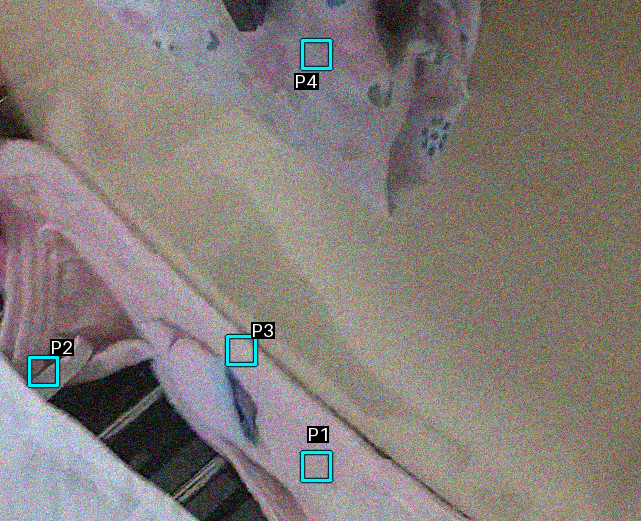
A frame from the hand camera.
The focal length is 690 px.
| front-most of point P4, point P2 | point P4 |
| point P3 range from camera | 56.7 cm |
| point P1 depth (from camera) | 57.0 cm |
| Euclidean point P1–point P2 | 41.4 cm |
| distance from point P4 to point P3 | 44.9 cm |
